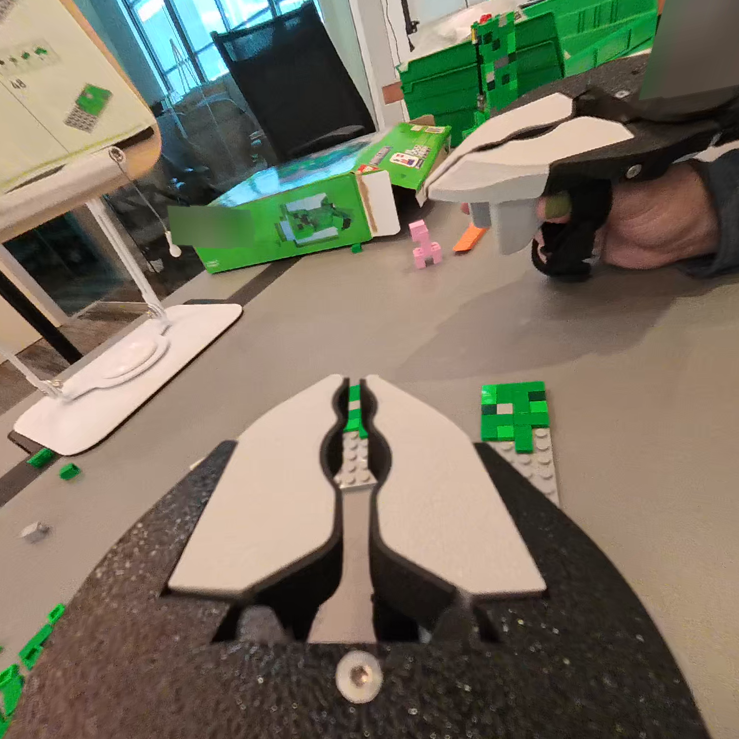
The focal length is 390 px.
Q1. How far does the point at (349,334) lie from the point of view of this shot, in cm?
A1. 32.9 centimeters

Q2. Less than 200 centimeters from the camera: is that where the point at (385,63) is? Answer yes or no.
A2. No

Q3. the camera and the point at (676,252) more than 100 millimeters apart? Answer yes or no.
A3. Yes

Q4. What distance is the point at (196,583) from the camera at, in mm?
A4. 60 millimeters

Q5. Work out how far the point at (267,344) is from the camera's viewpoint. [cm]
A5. 35.9 centimeters

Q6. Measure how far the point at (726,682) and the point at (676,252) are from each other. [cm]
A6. 23.7 centimeters

